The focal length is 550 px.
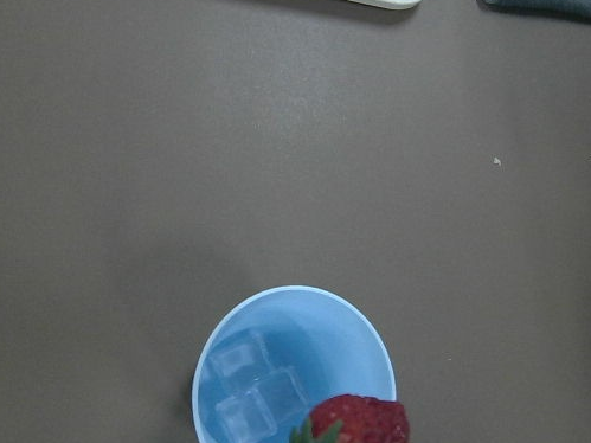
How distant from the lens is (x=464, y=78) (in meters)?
0.37

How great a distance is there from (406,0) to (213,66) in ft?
0.47

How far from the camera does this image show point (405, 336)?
0.31m

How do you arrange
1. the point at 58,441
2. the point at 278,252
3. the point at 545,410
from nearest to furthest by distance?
the point at 58,441 < the point at 278,252 < the point at 545,410

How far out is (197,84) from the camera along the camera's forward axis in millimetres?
313

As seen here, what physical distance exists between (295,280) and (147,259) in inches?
3.05

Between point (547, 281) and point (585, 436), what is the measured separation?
0.09 meters

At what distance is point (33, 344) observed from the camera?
253 millimetres

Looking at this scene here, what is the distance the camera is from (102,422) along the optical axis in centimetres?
25.2

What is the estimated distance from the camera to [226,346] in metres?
0.26

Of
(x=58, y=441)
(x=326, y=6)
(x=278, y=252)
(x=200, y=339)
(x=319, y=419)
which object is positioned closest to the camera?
(x=319, y=419)

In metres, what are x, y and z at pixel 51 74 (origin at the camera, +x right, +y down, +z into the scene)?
(-0.127, -0.077, 0.290)

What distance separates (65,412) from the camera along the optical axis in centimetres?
24.9

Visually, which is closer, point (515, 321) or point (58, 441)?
point (58, 441)

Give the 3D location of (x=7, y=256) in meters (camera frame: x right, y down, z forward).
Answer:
(-0.134, 0.016, 0.260)

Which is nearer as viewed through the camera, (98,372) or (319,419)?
(319,419)

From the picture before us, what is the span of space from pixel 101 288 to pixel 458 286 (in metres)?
0.20

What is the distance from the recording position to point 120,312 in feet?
0.88

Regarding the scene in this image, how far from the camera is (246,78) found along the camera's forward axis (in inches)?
12.71

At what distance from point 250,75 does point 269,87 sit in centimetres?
1.3

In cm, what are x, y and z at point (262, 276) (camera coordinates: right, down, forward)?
(-1.7, 2.9, 29.2)

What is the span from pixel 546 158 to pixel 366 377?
0.23 metres

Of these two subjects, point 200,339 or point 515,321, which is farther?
point 515,321
